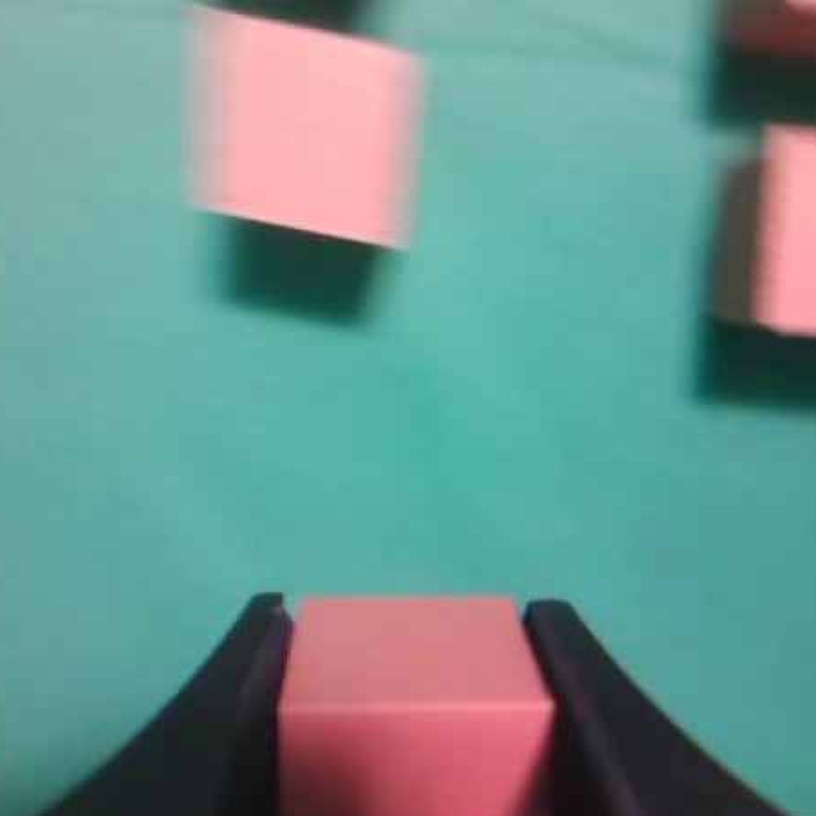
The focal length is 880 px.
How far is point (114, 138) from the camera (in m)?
0.175
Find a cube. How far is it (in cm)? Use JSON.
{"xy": [416, 708], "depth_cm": 9.8}
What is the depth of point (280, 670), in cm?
10.4
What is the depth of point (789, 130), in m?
0.173
